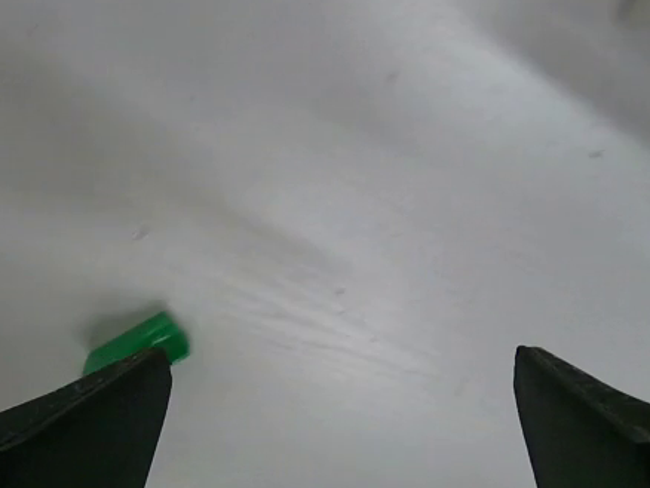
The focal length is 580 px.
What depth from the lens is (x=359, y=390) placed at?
23.1 cm

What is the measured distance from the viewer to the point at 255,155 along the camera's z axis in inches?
7.53

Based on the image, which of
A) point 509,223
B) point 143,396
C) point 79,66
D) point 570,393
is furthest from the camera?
point 509,223

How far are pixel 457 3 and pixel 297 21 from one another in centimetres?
5.1

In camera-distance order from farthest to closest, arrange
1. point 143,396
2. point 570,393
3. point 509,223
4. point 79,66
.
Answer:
point 509,223 → point 79,66 → point 143,396 → point 570,393

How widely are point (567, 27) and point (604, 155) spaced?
49mm

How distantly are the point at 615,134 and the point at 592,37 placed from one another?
0.119 ft

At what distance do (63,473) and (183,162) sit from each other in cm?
11.0

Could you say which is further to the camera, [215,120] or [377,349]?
[377,349]

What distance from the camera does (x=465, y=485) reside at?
0.262m

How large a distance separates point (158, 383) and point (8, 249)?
0.259 ft

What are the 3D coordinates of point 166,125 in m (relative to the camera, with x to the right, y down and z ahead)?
(-0.048, -0.036, 0.183)

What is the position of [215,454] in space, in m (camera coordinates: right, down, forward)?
(-0.044, 0.085, 0.229)

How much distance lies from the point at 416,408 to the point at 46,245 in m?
0.153

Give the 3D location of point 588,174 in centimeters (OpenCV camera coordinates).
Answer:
(9.9, -2.6, 21.6)

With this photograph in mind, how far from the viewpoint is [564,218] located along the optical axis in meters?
0.221

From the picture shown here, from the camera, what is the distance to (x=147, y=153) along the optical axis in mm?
185

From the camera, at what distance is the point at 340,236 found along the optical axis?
0.206 metres

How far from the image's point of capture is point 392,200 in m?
0.205

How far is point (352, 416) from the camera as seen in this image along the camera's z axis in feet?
0.771

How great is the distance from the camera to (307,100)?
0.618ft

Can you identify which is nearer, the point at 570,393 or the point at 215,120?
the point at 570,393

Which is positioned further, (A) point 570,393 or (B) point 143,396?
(B) point 143,396
